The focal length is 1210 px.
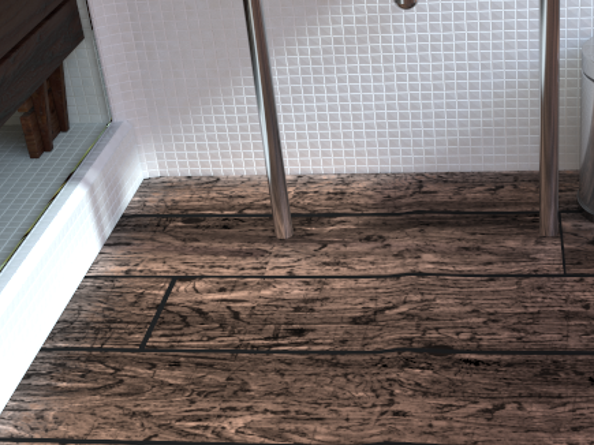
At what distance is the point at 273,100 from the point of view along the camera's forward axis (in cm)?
179

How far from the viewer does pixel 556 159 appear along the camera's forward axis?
1769 millimetres

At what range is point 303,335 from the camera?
68.1 inches

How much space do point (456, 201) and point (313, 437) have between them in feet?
2.19

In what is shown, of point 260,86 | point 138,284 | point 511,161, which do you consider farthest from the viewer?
point 511,161

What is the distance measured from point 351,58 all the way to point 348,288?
453 mm

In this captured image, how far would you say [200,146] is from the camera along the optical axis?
7.26ft

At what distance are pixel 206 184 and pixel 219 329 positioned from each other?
19.7 inches

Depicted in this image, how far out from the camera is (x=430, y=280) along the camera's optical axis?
1.83 meters

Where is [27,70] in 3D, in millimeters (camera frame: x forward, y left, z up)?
(1797, 395, 224)

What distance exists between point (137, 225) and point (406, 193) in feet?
1.53

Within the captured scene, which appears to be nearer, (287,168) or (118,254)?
(118,254)

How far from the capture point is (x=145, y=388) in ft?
5.42

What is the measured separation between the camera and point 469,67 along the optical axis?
2.05 m

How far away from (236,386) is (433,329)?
293mm

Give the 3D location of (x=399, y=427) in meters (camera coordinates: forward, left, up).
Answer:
(1.52, -0.13, -0.26)

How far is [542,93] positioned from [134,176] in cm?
81

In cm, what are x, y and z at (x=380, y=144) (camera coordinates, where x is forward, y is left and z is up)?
(215, -15, 14)

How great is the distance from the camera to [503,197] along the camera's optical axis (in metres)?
2.06

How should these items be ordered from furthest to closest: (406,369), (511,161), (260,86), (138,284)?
(511,161) > (138,284) > (260,86) > (406,369)

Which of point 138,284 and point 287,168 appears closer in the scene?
point 138,284

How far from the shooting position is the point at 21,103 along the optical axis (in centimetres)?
177

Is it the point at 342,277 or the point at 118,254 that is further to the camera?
the point at 118,254
